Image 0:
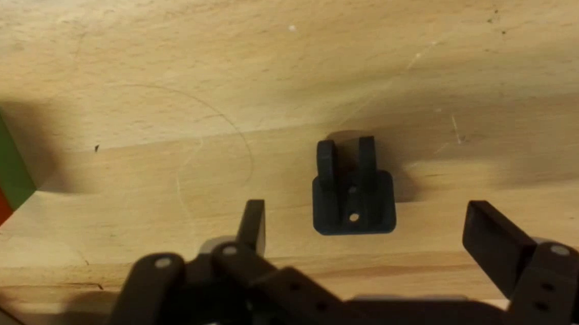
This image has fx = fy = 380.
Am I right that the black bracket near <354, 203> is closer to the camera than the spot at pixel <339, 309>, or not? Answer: no
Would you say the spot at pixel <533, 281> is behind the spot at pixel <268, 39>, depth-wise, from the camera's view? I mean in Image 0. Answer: no
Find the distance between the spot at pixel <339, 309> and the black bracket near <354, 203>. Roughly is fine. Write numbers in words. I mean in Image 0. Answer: ten centimetres
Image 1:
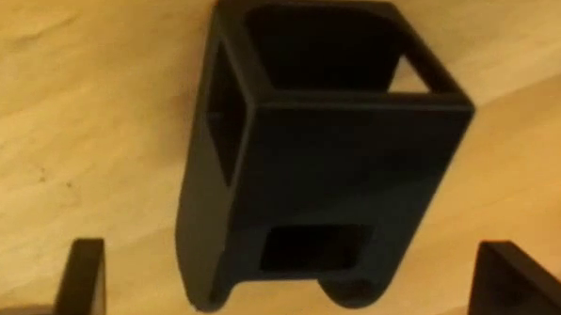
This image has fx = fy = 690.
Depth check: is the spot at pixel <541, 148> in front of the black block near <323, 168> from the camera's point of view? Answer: no
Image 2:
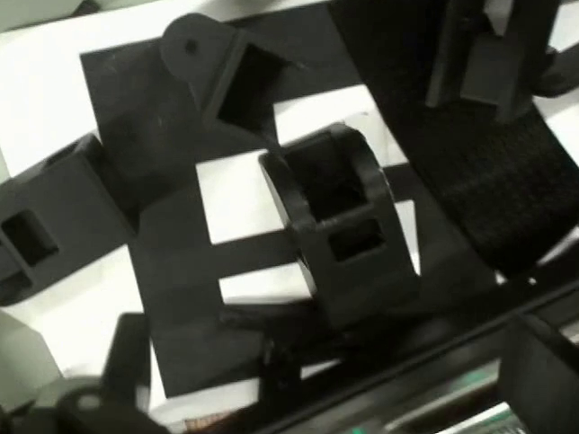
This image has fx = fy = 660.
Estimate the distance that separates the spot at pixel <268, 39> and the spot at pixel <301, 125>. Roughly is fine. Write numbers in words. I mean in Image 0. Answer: four centimetres
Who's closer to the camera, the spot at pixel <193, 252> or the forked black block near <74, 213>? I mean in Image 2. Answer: the forked black block near <74, 213>
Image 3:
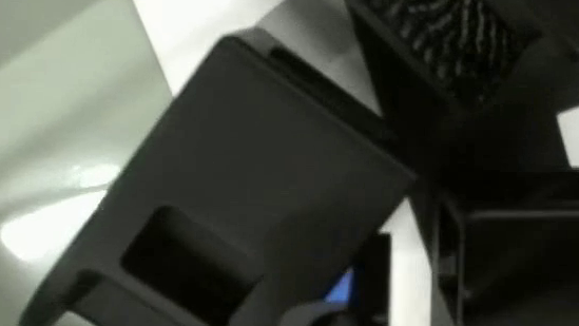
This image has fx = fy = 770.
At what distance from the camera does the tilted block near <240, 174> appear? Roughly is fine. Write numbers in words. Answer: fifteen centimetres
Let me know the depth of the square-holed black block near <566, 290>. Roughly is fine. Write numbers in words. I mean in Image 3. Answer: fifteen centimetres
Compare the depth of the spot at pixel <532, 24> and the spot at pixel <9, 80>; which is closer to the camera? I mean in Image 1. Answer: the spot at pixel <9, 80>
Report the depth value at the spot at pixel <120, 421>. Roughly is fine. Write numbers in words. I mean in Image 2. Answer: eleven centimetres
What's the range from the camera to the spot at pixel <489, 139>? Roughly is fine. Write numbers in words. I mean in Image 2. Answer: thirty-four centimetres
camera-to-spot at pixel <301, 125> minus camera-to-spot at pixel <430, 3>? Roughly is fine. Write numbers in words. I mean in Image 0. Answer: four centimetres
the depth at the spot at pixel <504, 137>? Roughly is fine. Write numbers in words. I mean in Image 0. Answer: seventeen centimetres
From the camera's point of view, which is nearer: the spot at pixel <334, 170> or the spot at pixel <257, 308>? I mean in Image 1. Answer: the spot at pixel <334, 170>
